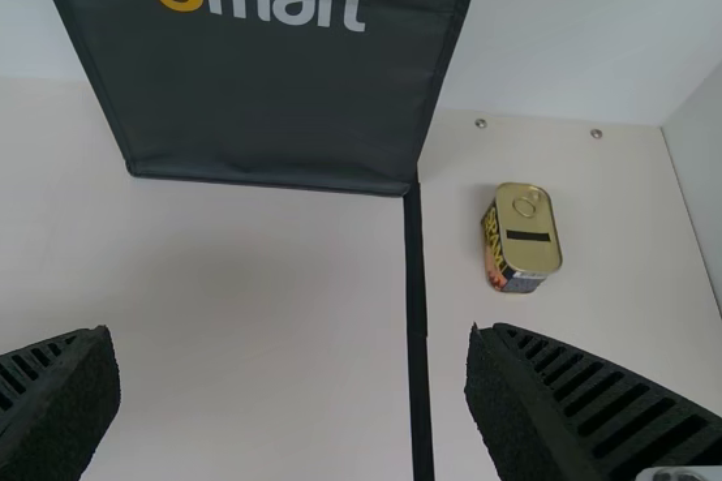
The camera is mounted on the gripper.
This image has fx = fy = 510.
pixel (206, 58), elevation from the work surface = 147 mm.
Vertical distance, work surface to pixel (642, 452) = 361 mm.
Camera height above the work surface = 432 mm.
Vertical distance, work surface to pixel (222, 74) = 133 mm.
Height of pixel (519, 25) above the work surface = 108 mm.
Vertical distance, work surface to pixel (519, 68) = 60 mm.
